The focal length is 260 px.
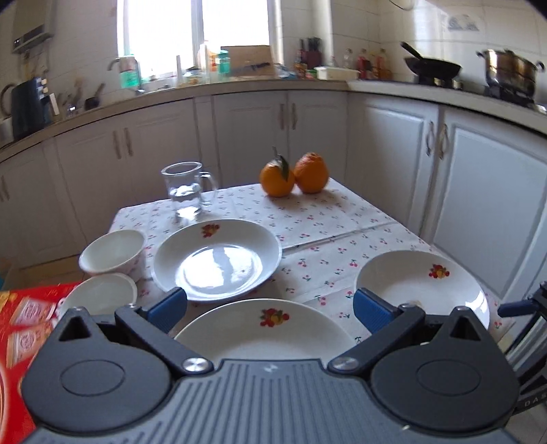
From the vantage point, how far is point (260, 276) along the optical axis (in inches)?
13.05

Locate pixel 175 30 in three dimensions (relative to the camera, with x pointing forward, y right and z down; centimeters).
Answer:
(122.6, -64.0, -133.1)

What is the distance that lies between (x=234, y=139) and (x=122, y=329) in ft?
4.022

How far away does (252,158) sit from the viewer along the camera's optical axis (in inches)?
50.33

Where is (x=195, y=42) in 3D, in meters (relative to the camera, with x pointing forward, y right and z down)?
(1.309, -0.507, -1.248)

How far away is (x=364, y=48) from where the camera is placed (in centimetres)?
133.0

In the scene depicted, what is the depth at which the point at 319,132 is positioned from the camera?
1.318m

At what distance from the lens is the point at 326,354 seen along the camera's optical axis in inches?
8.65

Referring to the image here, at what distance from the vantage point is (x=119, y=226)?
18.85 inches

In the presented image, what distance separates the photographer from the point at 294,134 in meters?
1.282

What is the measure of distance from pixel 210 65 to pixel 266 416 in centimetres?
170.3

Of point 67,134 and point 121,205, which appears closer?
point 67,134

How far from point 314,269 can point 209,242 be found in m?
0.172

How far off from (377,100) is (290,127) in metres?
0.478

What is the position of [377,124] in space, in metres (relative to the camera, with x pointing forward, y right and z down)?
(1.113, 0.530, -0.522)

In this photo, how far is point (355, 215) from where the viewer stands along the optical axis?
1.599 ft

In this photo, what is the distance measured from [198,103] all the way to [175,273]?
38.45 inches

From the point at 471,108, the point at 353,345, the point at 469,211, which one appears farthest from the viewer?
the point at 469,211

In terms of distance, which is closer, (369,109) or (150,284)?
(150,284)

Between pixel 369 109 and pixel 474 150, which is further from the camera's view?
pixel 369 109

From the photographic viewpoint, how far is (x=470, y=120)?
62.7cm

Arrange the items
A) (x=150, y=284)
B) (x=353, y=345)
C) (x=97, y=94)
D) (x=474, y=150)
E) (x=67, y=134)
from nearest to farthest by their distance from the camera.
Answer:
(x=353, y=345)
(x=150, y=284)
(x=474, y=150)
(x=67, y=134)
(x=97, y=94)

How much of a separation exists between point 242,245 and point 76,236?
4.122ft
